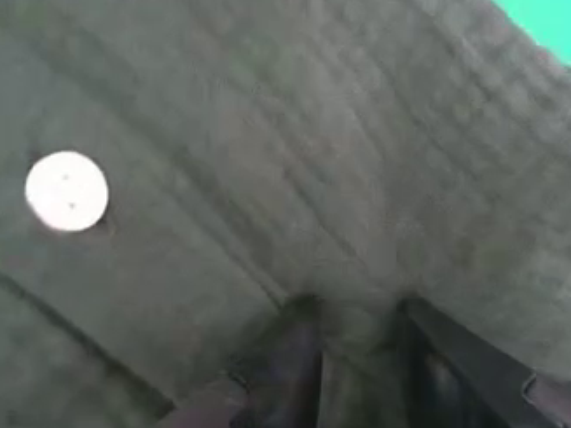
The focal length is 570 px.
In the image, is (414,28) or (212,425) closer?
(212,425)

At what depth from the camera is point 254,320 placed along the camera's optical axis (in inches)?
4.01

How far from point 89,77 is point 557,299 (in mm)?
95

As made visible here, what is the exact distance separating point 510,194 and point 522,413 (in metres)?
0.055

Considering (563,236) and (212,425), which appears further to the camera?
(563,236)

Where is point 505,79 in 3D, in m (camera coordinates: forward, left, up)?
(0.105, -0.041, 0.025)

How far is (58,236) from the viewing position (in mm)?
95

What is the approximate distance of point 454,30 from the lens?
10.3cm

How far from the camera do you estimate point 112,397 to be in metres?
0.096

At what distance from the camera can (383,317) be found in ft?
0.343

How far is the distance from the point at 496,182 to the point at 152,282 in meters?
0.066

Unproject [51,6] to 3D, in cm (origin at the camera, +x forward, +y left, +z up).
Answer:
(9.5, 3.9, 3.5)

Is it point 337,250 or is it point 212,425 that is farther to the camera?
point 337,250

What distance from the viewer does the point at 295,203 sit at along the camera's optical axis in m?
0.102

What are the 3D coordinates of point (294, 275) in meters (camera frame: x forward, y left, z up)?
(0.103, -0.002, -0.011)

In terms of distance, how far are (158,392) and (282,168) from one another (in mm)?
45

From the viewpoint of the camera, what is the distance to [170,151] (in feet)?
0.321

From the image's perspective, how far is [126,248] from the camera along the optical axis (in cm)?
9.7

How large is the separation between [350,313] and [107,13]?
0.067m

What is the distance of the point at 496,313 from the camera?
0.349 feet
